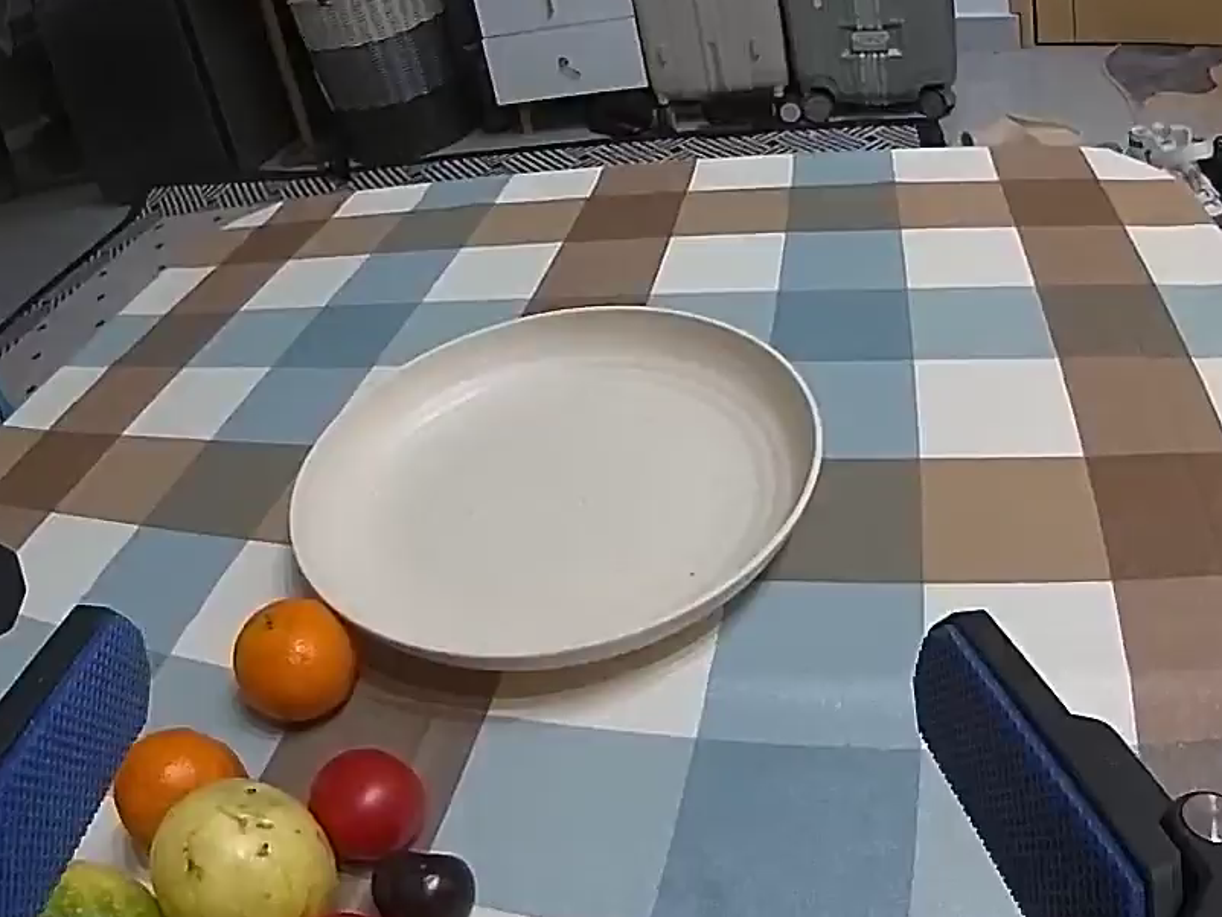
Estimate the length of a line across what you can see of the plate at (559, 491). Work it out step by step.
Actual size ≈ 19.9 cm
Opposite edges: (296, 555), (819, 424)
Size in pixels = √((819 − 296)² + (555 − 424)²) = 539 px
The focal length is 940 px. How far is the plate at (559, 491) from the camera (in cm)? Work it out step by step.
Depth = focal length × actual size / size in pixels = 940 × 19.9 / 539 = 34.7 cm
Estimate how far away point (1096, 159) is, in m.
0.518
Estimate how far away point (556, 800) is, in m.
0.250
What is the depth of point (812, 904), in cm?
20.4
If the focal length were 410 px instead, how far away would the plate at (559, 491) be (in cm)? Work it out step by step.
Depth = focal length × actual size / size in pixels = 410 × 19.9 / 539 = 15.1 cm
